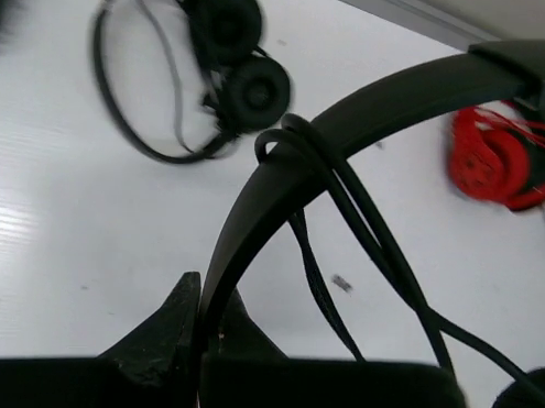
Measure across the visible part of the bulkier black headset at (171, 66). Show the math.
Physical span: about 15.2 cm
Edge pixels: (102, 95), (261, 29)
Apparent span = sqrt((261 - 102)^2 + (95 - 29)^2) = 172 px
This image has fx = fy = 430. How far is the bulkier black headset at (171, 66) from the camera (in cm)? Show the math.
Depth = focal length * physical span / apparent span = 430 * 15.2 / 172 = 38.0 cm
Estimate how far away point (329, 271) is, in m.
0.49
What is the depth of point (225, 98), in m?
0.40
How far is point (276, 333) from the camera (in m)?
0.46
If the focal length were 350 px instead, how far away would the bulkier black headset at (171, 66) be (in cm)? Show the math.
Depth = focal length * physical span / apparent span = 350 * 15.2 / 172 = 30.9 cm
